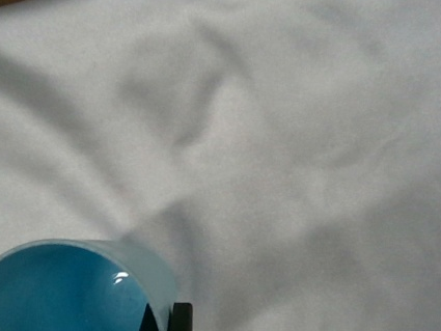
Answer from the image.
Taking depth into account, what's the distance between pixel [177, 38] and the blue cup near [51, 312]? I need it in centimeters. Tell me briefly. -> From pixel [177, 38] to the blue cup near [51, 312] it is 16.7 cm.
Taking depth into account, what's the distance between pixel [279, 222] and pixel [12, 214]? I need it in centimeters. Tell me briefly. -> From pixel [279, 222] to pixel [12, 214] it is 15.6 cm.
Taking depth into account, what's the distance between pixel [110, 18] and pixel [320, 43]? I need it in centimeters. Tell me briefly. -> From pixel [110, 18] to pixel [320, 43] it is 12.7 cm.
Taking depth into account, what's the distance between pixel [281, 290] and pixel [407, 15]? I need it in centimeters. Tell me briefly. -> From pixel [281, 290] to pixel [407, 15] it is 17.9 cm.
From where this photo was taken, how far away is the blue cup near [51, 312]? I need it in centimeters. Tell me briefly. -> The blue cup near [51, 312] appears at a camera distance of 18.7 cm.
